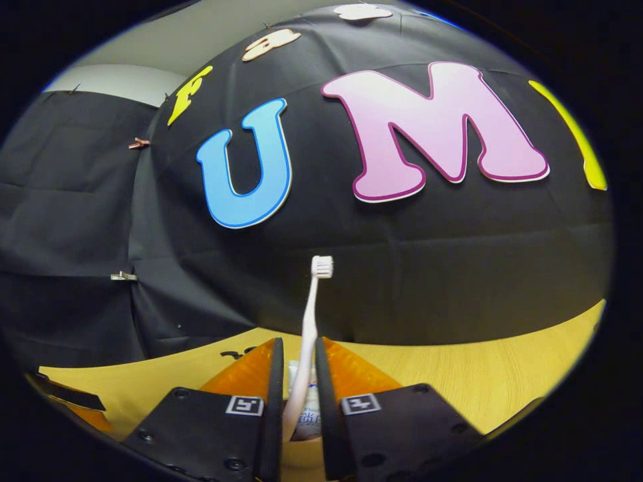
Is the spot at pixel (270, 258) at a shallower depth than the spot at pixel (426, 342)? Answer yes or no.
No.
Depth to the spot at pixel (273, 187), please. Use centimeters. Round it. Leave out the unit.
43
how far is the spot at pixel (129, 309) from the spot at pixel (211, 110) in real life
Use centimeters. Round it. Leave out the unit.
91
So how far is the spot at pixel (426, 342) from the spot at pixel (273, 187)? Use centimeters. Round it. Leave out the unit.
48
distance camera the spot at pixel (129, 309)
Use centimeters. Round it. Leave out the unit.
57
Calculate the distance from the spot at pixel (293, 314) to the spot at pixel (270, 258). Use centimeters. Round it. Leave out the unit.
17
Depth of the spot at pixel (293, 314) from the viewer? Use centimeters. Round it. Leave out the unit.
49
